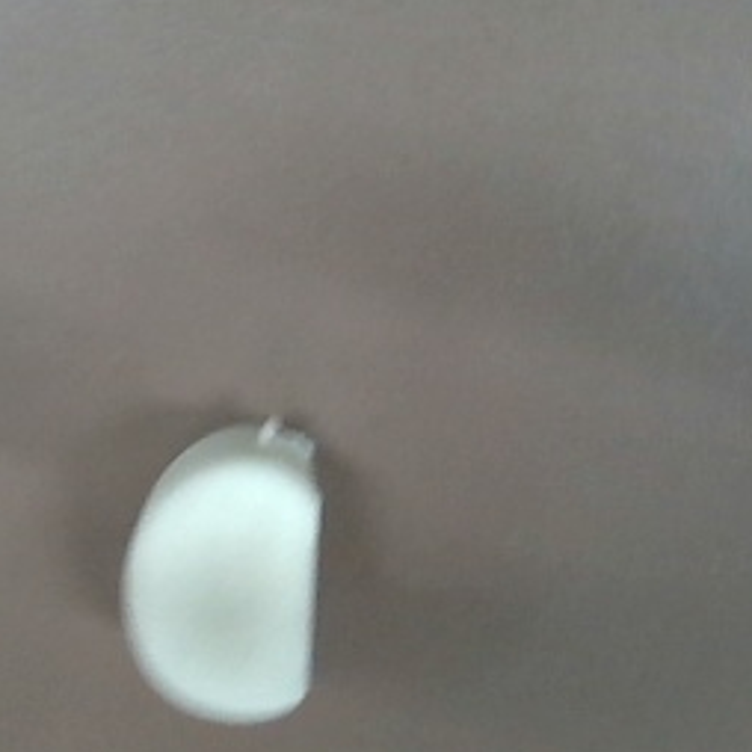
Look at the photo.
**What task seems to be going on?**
No task is clearly under way, as no gripper or hand is in view.

**Is the object near <229, 584> small enough across to fit a 90 mm opening? Return JSON.**
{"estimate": true}

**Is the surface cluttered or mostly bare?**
mostly bare

**Sanity check: how long is the object near <229, 584> really, in millimetres? Roughly is fine. Return JSON.**
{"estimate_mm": 65}

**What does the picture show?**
A blurry close view of a smooth white object with one rounded side and one straight side, on a plain grey-brown surface.

**The object near <229, 584> is how far from the camera, in millimetres? Roughly is fine. Return JSON.**
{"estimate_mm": 247}

